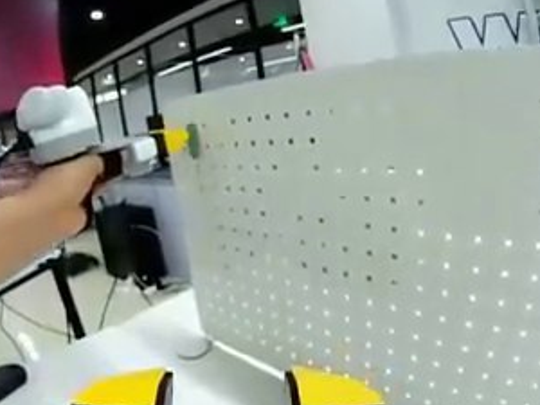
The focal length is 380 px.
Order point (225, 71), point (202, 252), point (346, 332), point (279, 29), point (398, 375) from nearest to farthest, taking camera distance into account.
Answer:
point (398, 375)
point (346, 332)
point (202, 252)
point (279, 29)
point (225, 71)

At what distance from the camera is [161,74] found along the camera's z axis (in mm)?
4857

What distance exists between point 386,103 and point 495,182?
10.7cm

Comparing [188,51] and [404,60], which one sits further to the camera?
[188,51]

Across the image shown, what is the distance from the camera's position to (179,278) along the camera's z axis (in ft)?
8.61

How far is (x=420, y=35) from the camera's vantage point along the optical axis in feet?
7.83

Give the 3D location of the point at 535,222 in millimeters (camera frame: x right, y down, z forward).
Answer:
(196, 15, 229)

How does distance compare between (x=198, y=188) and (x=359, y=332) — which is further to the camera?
(x=198, y=188)

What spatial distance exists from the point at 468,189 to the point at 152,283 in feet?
8.65

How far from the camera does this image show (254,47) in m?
3.94

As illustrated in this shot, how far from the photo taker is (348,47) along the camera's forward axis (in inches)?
98.43

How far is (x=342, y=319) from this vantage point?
0.38 metres

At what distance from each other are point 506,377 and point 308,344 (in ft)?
0.76

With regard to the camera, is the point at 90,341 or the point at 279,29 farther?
the point at 279,29

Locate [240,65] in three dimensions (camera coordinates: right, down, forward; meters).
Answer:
(-0.318, -1.564, 4.144)

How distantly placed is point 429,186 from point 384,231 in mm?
60

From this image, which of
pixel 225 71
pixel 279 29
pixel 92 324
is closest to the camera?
pixel 92 324

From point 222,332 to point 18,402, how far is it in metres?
0.33

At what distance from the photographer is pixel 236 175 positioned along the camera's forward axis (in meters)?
0.43

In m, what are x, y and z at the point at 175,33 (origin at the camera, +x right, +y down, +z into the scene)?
(-1.216, -2.258, 4.589)

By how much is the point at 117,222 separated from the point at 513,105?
8.661ft

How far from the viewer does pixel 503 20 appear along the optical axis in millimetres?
1964

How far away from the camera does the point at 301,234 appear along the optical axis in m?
0.39
